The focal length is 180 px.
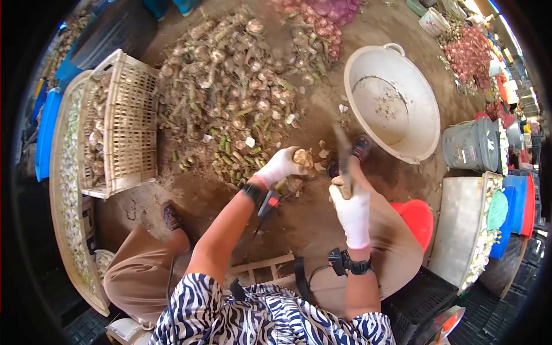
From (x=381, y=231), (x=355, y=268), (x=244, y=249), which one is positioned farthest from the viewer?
(x=244, y=249)

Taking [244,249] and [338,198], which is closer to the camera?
[338,198]

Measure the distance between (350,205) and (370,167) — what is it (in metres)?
0.46

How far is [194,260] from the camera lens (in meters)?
0.28

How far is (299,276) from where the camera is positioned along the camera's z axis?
0.48 metres

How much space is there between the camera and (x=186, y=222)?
0.64 meters

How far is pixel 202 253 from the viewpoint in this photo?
0.29 m

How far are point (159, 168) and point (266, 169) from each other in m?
0.59

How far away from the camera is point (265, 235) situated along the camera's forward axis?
2.231 ft

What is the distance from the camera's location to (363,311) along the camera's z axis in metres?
0.28

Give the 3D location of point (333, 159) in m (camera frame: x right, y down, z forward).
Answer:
(0.192, -0.077, 0.681)

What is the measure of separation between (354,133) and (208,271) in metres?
0.73

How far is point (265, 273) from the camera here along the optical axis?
0.68 m

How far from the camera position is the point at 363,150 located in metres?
0.67

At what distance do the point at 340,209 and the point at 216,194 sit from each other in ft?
1.73

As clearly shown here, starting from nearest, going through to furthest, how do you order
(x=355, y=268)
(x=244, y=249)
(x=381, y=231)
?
1. (x=355, y=268)
2. (x=381, y=231)
3. (x=244, y=249)

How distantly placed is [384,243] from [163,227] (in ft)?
2.89

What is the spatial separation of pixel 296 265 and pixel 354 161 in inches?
16.36

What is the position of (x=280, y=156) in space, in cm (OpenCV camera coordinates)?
(-1.1, -5.6, 43.7)

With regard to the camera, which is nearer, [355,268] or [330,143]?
[355,268]

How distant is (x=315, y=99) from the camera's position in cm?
69.1

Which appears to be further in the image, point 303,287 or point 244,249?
point 244,249

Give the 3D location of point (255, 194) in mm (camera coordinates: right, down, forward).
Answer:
(-69, 37, 412)
